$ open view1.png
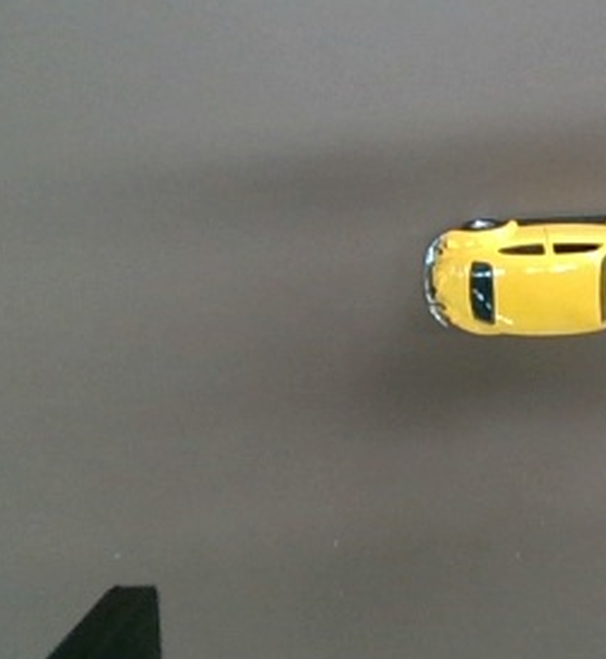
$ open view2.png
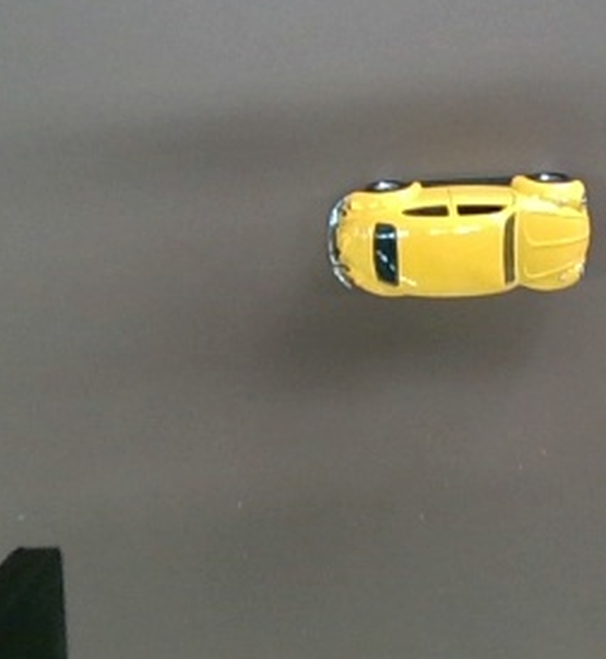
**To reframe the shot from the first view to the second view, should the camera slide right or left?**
Right.

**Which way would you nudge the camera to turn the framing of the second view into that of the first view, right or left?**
Left.

